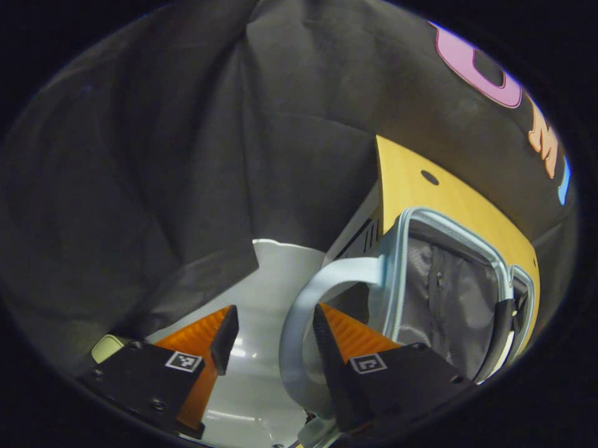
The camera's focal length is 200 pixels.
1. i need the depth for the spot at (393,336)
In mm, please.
Looks like 103 millimeters.
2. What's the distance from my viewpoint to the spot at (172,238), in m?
Estimated at 0.431 meters.
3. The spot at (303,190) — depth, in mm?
Depth: 663 millimeters.
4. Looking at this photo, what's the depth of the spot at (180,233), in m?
Somewhere near 0.454 meters.
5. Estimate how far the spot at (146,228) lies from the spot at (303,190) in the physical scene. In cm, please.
It comes to 49.1 centimeters.
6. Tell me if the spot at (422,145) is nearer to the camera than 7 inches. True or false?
false
